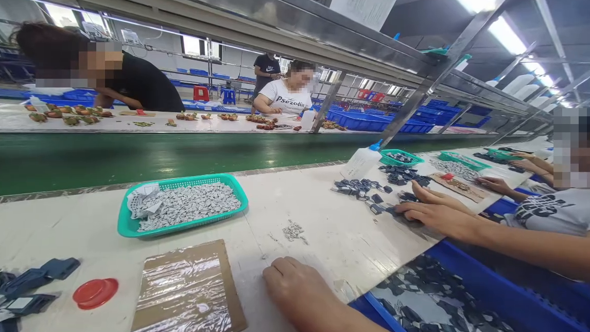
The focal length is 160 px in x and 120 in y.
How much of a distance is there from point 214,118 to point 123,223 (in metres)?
0.948

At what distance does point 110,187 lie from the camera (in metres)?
0.328

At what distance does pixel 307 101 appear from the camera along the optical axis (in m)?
1.509

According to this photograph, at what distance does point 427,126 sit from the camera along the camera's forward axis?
217.3cm

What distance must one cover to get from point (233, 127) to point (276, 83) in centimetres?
75.8

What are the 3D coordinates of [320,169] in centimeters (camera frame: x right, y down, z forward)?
(9.4, 2.0, 64.7)

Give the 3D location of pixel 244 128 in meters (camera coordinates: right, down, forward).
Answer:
(-0.297, -0.293, 0.911)

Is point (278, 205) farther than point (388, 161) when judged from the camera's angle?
No

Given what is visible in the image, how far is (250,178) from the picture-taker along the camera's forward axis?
0.489m

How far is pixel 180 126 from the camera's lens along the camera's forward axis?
75.0 centimetres

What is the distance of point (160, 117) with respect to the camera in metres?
0.792

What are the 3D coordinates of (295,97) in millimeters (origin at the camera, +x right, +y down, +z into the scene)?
(-1, -791, 1413)

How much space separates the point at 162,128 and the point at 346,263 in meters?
0.943

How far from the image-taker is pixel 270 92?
51.90 inches

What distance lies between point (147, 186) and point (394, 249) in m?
0.575

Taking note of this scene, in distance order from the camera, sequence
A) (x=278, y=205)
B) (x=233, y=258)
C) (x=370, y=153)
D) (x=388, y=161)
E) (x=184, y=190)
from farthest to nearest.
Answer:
(x=388, y=161) → (x=370, y=153) → (x=278, y=205) → (x=184, y=190) → (x=233, y=258)

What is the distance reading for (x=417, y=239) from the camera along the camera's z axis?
450 millimetres

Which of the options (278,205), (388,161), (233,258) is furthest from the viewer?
(388,161)

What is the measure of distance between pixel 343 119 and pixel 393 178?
3.224ft

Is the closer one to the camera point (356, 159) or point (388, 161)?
point (356, 159)

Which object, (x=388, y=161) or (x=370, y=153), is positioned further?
(x=388, y=161)

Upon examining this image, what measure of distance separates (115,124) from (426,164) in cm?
161.0

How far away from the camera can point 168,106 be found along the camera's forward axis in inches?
37.01
